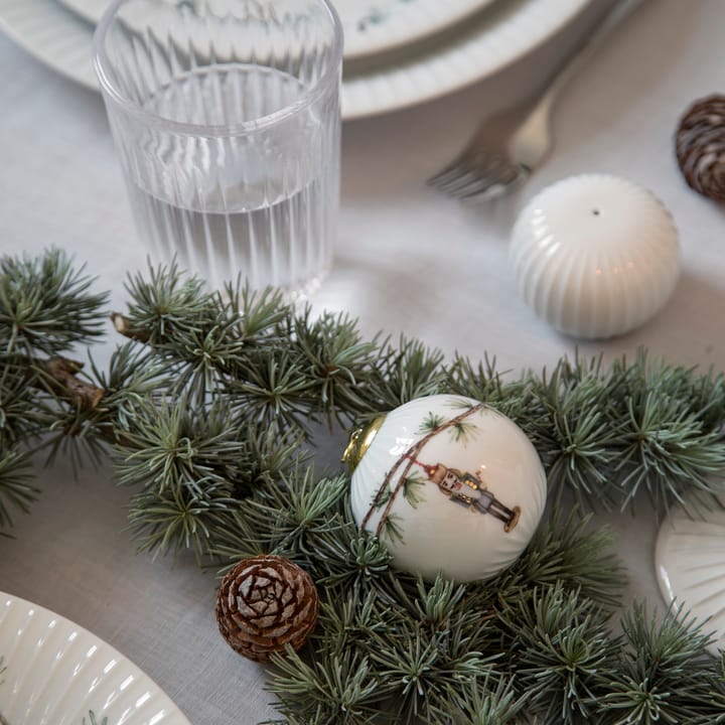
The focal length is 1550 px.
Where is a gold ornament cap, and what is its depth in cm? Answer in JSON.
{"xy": [361, 442], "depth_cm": 49.0}
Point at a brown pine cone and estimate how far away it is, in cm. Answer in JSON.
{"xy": [266, 606], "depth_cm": 46.2}
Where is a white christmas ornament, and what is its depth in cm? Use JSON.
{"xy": [448, 487], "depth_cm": 46.1}
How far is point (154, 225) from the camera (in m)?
0.566
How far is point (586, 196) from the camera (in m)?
0.574
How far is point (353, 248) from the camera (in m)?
0.623
